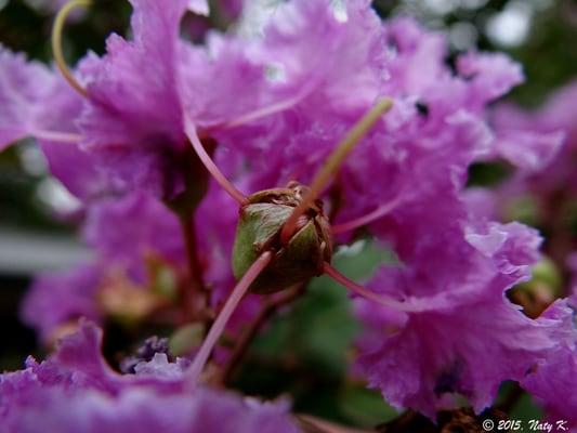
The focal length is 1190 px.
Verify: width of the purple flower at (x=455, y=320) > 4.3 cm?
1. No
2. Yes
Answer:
1.
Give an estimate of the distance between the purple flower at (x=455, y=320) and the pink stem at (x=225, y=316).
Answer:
2 cm
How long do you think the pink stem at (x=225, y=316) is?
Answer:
1 cm
